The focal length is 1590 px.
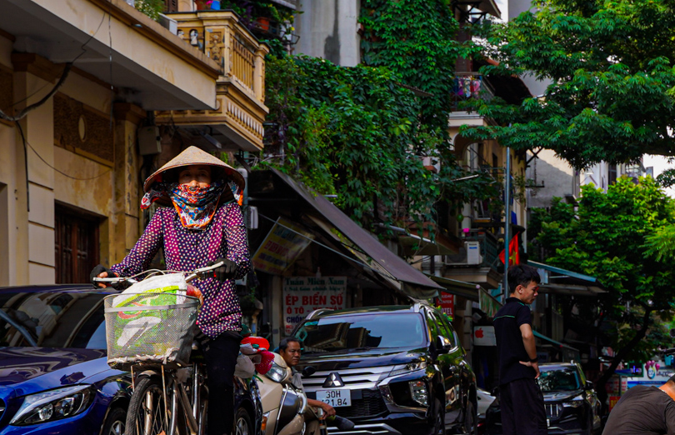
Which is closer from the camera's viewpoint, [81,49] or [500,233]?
[81,49]

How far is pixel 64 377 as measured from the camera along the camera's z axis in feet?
32.8

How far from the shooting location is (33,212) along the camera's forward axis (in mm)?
18520

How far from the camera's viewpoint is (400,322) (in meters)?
17.5

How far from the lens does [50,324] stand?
11153mm

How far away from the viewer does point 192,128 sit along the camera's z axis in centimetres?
2282

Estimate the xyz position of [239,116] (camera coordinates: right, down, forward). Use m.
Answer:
(-1.34, -1.40, 22.52)

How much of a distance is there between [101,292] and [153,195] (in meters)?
3.59

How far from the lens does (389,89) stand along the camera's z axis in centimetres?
3303

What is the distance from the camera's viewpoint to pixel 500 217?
4898 centimetres

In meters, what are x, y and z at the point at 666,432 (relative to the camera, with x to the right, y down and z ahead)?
(2.40, 1.58, 11.46)

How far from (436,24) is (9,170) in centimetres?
1943

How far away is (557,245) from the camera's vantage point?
2128 inches

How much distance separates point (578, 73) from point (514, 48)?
5.01 feet

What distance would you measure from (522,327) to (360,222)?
18752mm

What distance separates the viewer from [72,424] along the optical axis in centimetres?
978

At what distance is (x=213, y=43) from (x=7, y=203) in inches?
198

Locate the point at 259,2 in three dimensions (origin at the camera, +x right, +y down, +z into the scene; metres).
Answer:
(-1.46, -4.10, 31.16)

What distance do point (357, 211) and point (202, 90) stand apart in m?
8.79

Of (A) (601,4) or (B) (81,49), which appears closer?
(B) (81,49)

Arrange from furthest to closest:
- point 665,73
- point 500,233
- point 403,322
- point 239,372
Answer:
point 500,233 → point 665,73 → point 403,322 → point 239,372

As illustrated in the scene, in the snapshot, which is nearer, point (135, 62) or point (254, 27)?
point (135, 62)

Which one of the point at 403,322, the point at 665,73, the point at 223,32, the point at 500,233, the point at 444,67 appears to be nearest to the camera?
the point at 403,322
